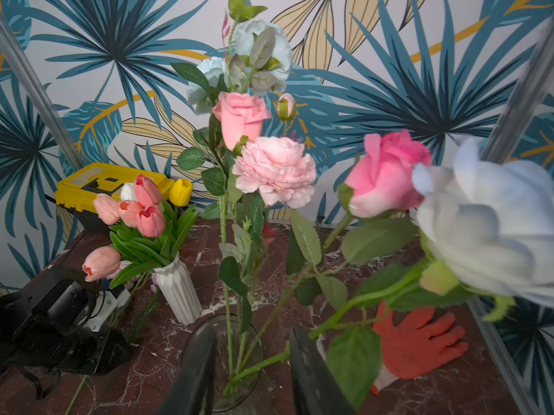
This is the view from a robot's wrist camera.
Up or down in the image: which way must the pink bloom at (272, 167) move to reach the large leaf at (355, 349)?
down
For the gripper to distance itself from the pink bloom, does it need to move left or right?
left
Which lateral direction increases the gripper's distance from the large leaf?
left
